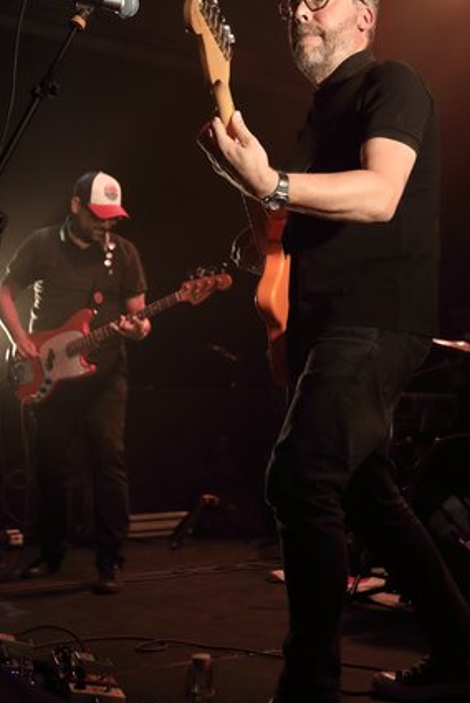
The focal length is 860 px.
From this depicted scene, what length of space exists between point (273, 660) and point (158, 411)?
4.23 meters

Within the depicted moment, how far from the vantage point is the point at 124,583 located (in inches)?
188

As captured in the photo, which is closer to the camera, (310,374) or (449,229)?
(310,374)

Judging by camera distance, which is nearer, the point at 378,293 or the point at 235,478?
the point at 378,293

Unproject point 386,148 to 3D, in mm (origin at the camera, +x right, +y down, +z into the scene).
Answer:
(382, -514, 2164)

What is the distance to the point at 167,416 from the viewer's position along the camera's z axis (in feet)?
23.8

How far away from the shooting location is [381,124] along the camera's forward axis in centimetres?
219

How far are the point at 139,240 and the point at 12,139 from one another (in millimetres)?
5204

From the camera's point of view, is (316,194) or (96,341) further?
(96,341)

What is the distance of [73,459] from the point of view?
6821mm

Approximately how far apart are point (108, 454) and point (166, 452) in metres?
2.53

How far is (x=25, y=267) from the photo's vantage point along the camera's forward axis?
5.08m

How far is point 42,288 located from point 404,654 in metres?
3.03

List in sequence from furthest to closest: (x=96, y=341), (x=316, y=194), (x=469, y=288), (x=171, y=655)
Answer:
(x=469, y=288) → (x=96, y=341) → (x=171, y=655) → (x=316, y=194)

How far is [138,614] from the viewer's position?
3924mm

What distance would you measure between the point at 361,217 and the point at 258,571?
11.7 ft

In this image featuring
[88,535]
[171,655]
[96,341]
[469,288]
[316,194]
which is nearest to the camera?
[316,194]

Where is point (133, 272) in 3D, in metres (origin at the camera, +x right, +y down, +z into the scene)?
(-0.61, -0.47, 5.09)

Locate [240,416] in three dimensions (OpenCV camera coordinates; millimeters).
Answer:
(50, 563, 7466)

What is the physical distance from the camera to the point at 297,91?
8133 millimetres

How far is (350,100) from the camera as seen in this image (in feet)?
8.00

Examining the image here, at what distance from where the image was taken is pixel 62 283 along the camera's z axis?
16.6ft

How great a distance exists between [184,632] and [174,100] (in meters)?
5.46
